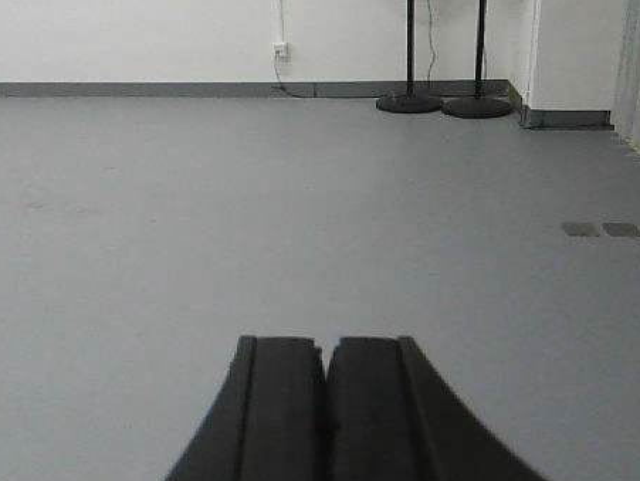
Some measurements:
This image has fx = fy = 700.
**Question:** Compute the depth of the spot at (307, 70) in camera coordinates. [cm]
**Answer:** 427.7 centimeters

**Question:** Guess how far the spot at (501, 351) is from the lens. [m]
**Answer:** 1.774 meters

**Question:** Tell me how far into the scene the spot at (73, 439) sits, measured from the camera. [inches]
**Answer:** 60.3 inches

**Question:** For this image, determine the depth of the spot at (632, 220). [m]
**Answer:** 2.463 meters

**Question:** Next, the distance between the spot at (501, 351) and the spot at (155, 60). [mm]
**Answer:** 3298 millimeters

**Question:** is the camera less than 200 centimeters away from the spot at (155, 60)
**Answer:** No

